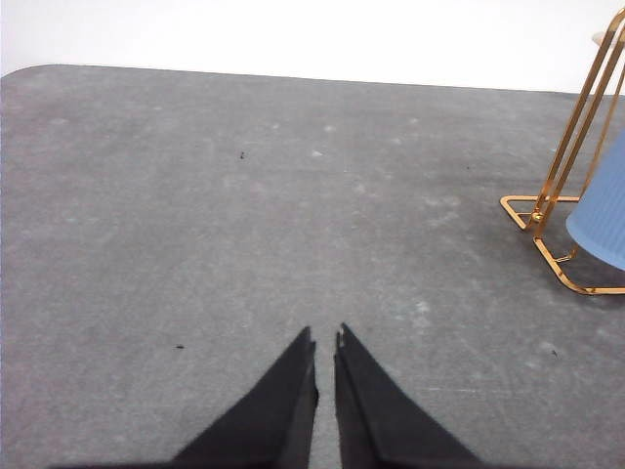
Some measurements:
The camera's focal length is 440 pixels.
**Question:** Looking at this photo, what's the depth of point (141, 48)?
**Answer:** 66.2 centimetres.

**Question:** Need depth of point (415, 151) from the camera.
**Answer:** 49.5 centimetres.

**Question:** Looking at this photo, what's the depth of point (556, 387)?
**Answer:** 24.8 centimetres.

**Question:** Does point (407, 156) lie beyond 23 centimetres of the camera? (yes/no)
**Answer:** Yes.

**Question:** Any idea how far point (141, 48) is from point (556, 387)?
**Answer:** 67.9 centimetres.

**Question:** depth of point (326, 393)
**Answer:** 23.5 centimetres.

